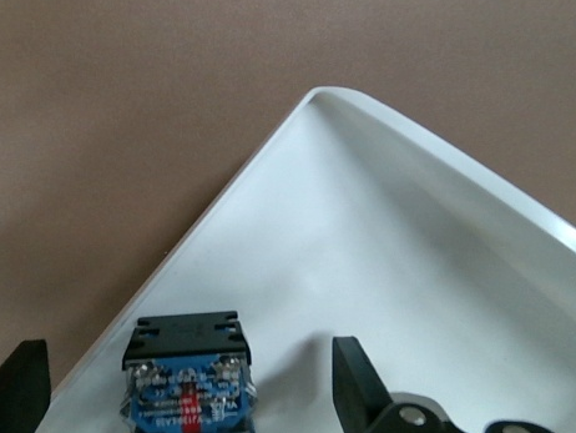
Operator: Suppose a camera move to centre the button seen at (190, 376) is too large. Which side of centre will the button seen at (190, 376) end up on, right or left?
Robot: Right.
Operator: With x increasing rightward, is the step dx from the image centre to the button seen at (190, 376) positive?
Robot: No.
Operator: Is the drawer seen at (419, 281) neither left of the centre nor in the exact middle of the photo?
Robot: Yes.
